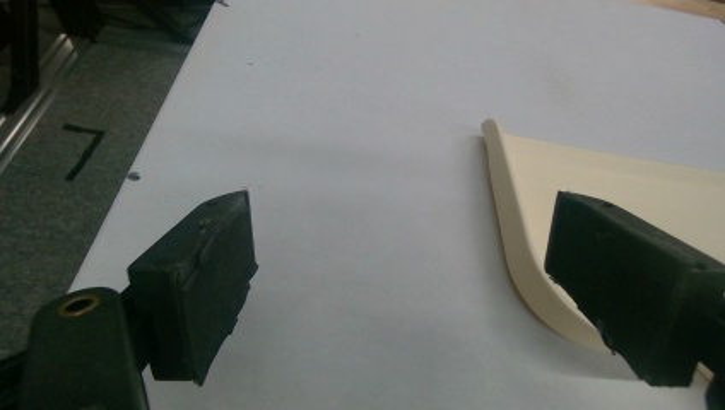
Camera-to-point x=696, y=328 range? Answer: around 3 in
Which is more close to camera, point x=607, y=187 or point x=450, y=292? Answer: point x=450, y=292
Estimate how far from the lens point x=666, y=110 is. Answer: around 9 in
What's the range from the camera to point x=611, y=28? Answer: around 11 in
